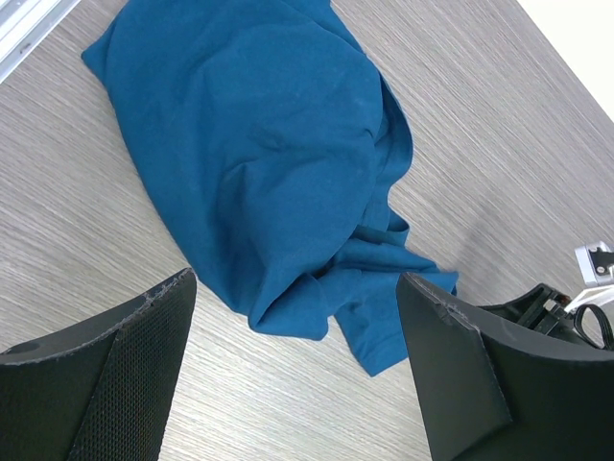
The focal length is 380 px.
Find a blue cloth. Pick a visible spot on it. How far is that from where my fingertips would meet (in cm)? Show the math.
Where the fingertips would meet: pixel (299, 278), depth ≈ 14.9 cm
Blue cloth: pixel (265, 132), depth ≈ 34.4 cm
Ahead = object depth − fingertip depth = 34.4 − 14.9 = 19.5 cm
Right of the fingertips ≈ -3.6 cm
Down from the fingertips ≈ -11.0 cm
Straight-line distance = √(ahead² + right² + down²) = √(19.5² + (-3.6)² + (-11.0)²) = 22.7 cm
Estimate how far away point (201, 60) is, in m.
0.323
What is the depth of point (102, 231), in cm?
30.9
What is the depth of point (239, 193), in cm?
32.8
